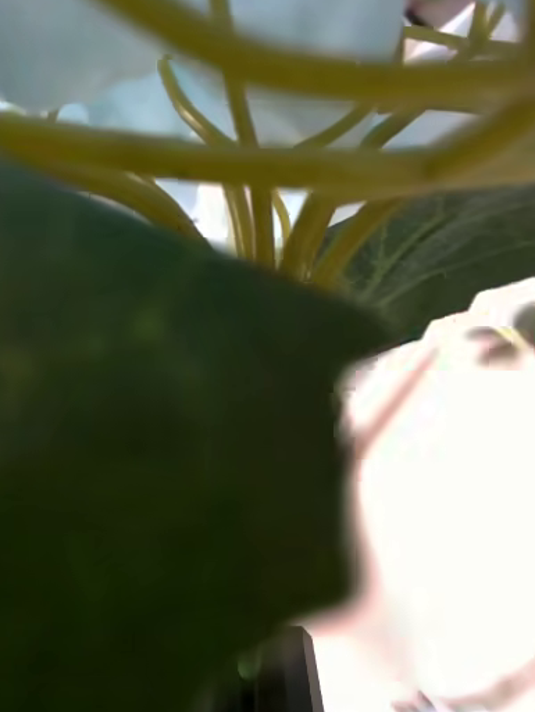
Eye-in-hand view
The distance from the camera to the surface at column 453, row 369 is 693 mm.
Of the surface at column 516, row 347 and the surface at column 481, row 684, the one farther from the camera is the surface at column 516, row 347.
Of the pair the surface at column 471, row 640 and the surface at column 491, row 493, the one farther out is the surface at column 491, row 493.
The surface at column 471, row 640 and the surface at column 516, row 347 are 317 mm apart.
The depth of the surface at column 470, row 616 is 484 mm.
